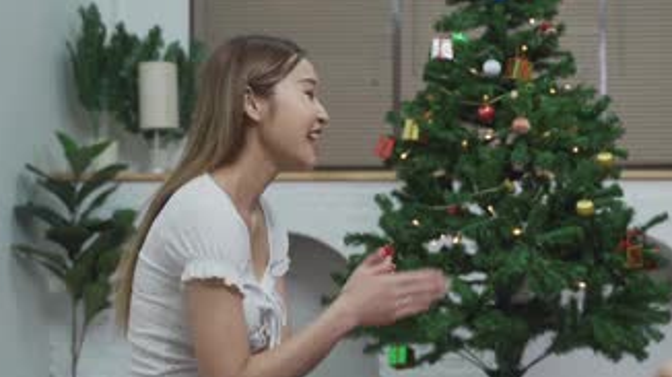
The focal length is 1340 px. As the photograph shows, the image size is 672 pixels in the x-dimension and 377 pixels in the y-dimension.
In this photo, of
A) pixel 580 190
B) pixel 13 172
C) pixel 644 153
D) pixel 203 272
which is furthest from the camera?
pixel 644 153

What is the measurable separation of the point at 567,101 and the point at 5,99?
8.09 feet

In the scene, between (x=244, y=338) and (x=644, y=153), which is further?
(x=644, y=153)

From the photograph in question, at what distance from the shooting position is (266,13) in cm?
710

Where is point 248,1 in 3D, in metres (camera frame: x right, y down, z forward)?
(-0.45, -0.98, 7.10)

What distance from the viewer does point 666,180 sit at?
6.10 meters

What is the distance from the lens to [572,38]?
6.97 metres

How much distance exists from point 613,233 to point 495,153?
46 cm

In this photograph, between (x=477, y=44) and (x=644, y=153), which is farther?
(x=644, y=153)

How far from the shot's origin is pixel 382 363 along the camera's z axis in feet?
20.7

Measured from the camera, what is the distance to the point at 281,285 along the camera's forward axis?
2667 mm

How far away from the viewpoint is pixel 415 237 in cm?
441

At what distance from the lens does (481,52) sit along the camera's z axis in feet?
14.7

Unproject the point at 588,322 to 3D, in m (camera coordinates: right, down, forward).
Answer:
(0.82, 0.44, 4.31)

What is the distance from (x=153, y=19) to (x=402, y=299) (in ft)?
16.6

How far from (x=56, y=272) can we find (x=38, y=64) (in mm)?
948

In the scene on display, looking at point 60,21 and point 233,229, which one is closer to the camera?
point 233,229

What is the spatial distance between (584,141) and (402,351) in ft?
6.60

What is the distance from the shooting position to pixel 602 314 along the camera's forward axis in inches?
170

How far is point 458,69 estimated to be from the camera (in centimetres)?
449

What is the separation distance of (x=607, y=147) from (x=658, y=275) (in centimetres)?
238

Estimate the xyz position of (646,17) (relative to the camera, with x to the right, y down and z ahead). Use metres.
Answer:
(1.62, -0.90, 6.93)

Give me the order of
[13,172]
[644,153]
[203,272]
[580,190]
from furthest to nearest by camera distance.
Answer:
[644,153] > [13,172] > [580,190] > [203,272]
